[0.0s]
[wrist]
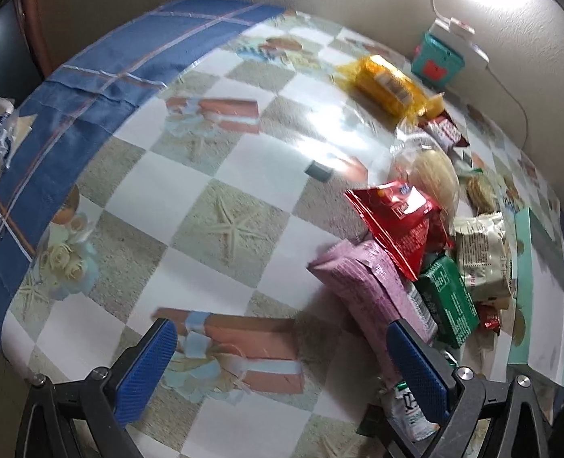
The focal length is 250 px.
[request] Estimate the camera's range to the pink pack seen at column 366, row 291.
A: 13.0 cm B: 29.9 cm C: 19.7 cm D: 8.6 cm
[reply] A
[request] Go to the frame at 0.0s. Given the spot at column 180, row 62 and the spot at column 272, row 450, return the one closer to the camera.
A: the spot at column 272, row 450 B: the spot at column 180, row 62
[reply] A
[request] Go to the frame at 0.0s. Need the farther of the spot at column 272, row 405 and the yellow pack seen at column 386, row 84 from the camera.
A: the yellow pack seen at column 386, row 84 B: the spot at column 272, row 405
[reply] A
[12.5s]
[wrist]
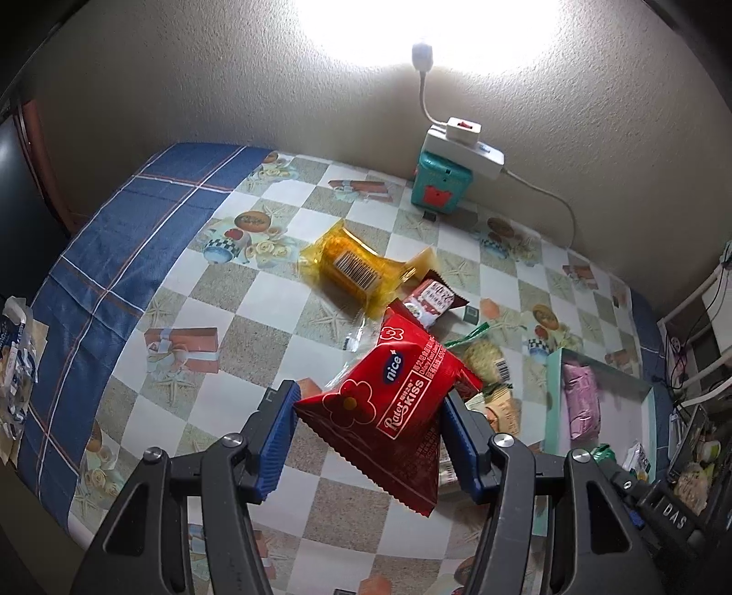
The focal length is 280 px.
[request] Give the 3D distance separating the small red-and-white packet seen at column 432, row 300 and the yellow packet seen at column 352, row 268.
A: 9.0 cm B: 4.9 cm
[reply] A
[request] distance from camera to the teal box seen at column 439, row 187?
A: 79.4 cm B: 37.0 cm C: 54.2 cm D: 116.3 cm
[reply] B
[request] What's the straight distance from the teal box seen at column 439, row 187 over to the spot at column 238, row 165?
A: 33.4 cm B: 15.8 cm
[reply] A
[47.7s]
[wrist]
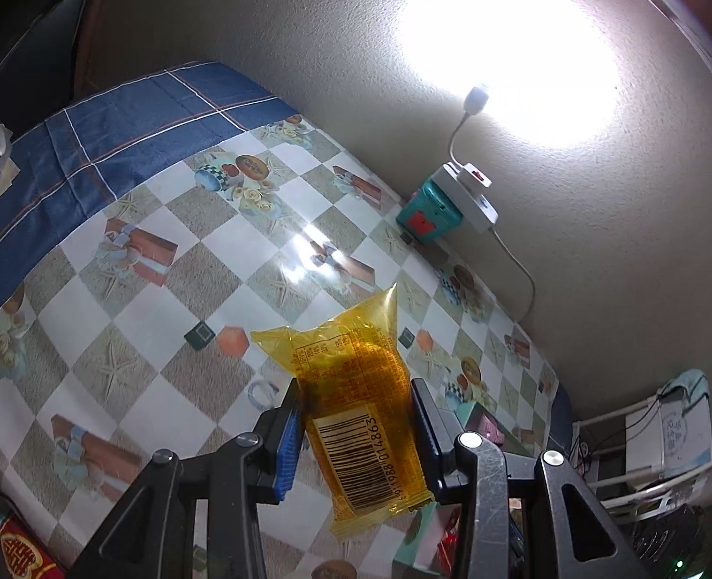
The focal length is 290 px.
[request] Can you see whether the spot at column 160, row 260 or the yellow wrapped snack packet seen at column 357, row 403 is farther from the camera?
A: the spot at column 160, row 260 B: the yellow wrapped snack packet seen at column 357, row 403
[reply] A
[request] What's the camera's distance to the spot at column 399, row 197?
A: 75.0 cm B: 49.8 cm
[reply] B
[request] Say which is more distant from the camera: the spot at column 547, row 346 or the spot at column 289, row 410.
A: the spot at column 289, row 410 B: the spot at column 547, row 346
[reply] B
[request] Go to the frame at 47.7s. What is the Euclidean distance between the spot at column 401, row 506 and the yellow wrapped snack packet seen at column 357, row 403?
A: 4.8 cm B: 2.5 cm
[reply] A
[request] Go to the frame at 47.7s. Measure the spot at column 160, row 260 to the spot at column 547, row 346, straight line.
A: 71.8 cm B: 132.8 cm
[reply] A
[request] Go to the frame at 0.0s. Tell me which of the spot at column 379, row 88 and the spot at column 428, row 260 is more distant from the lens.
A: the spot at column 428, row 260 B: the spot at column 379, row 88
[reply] B
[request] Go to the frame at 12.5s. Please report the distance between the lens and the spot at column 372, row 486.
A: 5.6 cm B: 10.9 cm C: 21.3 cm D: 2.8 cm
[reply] C
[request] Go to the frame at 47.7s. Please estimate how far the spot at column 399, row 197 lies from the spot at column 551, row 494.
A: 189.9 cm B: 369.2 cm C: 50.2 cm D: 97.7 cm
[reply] C
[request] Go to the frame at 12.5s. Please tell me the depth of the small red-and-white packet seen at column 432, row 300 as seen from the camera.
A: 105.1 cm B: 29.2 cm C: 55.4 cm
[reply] B
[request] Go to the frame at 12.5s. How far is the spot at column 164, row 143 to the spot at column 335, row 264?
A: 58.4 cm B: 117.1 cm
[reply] A
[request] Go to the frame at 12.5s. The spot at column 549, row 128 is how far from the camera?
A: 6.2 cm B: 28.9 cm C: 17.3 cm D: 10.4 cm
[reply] B
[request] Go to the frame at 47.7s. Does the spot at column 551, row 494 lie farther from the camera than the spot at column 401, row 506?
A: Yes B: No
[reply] B
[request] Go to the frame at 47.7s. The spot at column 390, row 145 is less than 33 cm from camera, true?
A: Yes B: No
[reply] B
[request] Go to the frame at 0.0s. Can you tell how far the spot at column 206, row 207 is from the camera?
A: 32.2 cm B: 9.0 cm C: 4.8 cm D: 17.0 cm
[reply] D
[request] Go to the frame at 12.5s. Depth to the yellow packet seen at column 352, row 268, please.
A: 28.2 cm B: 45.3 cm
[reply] A
